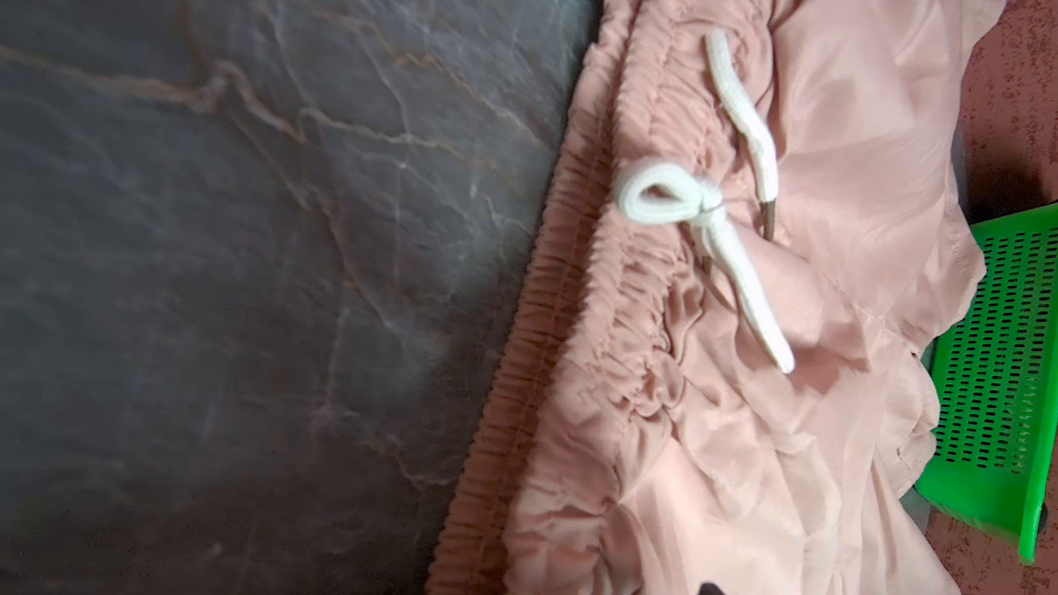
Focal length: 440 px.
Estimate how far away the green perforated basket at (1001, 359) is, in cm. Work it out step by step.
Actual size ≈ 31.8 cm
Edges: (973, 525), (1024, 212)
Size in the image = √((1024 - 973)² + (525 - 212)²) = 317 px
Depth = focal length × actual size / size in the image = 440 × 31.8 / 317 = 44.1 cm
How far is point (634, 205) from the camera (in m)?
0.106
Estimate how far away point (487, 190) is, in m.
0.102
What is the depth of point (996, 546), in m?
0.604
